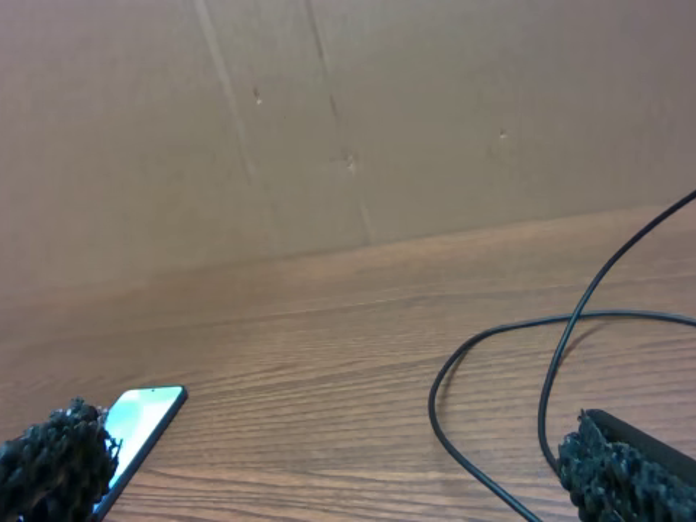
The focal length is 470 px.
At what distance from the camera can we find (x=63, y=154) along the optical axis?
0.727 m

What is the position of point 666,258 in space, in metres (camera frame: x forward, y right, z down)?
(0.439, 0.299, -0.002)

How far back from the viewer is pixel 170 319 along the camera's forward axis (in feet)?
2.003

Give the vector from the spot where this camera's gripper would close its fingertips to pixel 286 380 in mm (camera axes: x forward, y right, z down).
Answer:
(334, -56, 74)

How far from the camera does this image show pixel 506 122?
0.545 metres

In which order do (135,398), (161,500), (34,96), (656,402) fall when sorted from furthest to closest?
(34,96), (135,398), (161,500), (656,402)

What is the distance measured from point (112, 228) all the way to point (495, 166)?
59.7cm

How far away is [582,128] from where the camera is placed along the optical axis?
0.527 meters

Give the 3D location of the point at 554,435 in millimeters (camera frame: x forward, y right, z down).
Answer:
(301, 133, 112)

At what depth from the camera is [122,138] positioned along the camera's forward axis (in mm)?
687

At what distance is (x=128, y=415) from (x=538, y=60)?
0.553 meters

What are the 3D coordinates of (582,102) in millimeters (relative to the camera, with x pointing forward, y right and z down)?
(516, 259, -176)

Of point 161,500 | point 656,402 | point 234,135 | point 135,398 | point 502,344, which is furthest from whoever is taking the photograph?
point 234,135

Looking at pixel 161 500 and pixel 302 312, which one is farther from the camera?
pixel 302 312

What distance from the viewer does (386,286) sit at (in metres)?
0.537

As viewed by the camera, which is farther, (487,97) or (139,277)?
(139,277)

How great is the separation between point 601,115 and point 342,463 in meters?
0.456

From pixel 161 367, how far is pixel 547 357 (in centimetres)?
38.8

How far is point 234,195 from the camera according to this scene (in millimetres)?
680

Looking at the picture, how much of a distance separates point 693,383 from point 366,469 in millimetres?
224

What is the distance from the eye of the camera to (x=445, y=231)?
0.620 m

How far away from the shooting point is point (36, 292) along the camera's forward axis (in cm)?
87.5

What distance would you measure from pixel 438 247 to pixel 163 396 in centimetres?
35.4

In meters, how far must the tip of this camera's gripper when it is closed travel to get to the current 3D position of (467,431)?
0.256

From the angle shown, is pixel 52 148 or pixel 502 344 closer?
pixel 502 344

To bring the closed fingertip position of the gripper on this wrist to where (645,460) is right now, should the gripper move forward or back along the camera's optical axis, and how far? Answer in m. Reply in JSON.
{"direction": "back", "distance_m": 0.021}

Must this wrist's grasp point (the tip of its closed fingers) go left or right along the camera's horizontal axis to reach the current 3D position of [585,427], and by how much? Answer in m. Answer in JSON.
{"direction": "right", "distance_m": 0.047}
